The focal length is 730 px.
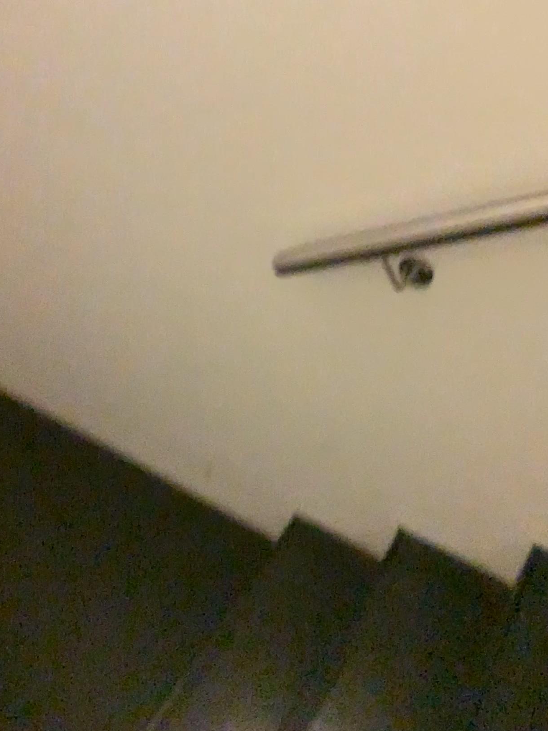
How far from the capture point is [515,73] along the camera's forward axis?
2.96ft

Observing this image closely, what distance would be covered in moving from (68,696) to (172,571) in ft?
1.29

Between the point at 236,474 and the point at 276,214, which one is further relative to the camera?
the point at 236,474

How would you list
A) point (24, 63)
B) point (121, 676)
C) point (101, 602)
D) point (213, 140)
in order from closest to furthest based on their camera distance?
point (213, 140), point (24, 63), point (121, 676), point (101, 602)

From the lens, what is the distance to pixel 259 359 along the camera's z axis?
1499 millimetres

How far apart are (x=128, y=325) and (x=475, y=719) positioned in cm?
107

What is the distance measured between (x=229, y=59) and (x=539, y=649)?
1153 millimetres

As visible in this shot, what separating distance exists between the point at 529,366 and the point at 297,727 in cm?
85

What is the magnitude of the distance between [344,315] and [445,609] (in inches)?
27.2

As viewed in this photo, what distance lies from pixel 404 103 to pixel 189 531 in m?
1.42

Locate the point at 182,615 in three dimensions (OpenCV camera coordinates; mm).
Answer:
(-236, 647, 1896)

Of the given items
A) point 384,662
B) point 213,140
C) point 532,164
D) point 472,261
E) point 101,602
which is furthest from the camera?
point 101,602

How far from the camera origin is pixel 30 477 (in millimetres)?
2218

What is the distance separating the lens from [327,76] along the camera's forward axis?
104cm

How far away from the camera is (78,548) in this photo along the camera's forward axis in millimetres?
2033

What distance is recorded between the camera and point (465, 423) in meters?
1.30

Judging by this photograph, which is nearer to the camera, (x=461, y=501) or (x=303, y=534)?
(x=461, y=501)

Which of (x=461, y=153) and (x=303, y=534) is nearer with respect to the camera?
(x=461, y=153)

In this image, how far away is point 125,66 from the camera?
1.22 metres

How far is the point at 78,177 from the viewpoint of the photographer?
4.79ft

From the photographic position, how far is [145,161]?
1327 millimetres

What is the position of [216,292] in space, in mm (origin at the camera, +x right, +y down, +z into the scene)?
(-115, -146, 1446)

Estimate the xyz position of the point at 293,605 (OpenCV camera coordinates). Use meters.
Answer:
(0.05, 0.57, 1.74)
